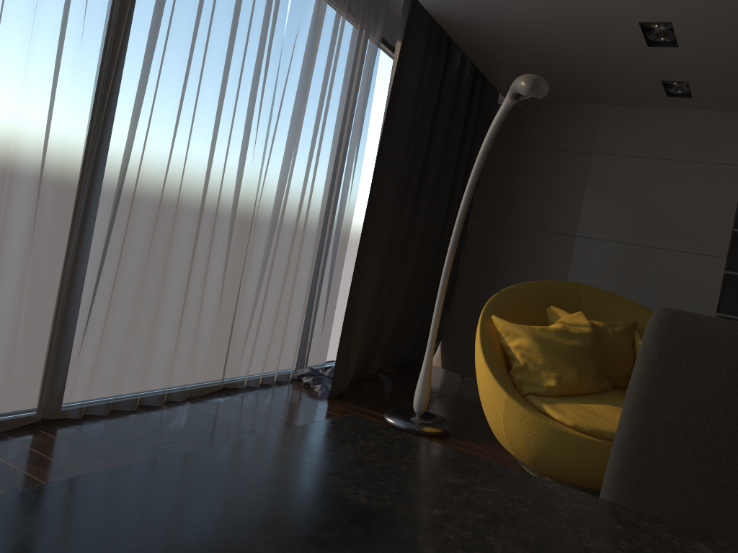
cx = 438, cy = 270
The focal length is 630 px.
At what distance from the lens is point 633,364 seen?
3.56 meters

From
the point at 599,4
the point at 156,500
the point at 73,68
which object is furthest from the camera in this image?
the point at 599,4

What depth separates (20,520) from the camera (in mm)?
396

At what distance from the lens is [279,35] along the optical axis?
3480 millimetres

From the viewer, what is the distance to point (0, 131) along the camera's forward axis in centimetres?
223

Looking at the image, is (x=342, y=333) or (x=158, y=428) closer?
(x=158, y=428)

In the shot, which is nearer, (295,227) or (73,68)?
(73,68)

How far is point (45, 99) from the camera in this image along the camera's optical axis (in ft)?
7.59

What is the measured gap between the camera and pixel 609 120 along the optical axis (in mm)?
5189

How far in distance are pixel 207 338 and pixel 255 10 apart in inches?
68.7

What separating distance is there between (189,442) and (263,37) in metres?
2.05

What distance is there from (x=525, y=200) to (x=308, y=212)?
7.25 feet

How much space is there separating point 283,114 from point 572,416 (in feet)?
7.61

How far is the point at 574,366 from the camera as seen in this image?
3168 millimetres

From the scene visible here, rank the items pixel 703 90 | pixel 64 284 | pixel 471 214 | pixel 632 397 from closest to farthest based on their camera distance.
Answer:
1. pixel 632 397
2. pixel 64 284
3. pixel 703 90
4. pixel 471 214

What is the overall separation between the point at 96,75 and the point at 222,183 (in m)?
0.85

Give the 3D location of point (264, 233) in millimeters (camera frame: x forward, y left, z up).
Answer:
(3665, 1009, 211)

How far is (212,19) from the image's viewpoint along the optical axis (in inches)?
121

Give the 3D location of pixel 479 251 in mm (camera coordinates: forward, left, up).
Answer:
(5779, -373, 169)

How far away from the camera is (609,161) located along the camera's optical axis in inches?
203

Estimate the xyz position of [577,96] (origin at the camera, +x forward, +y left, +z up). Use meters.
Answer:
(5.13, -1.13, 1.41)

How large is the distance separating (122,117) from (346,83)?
5.69 ft

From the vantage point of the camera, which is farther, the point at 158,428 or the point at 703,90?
the point at 703,90
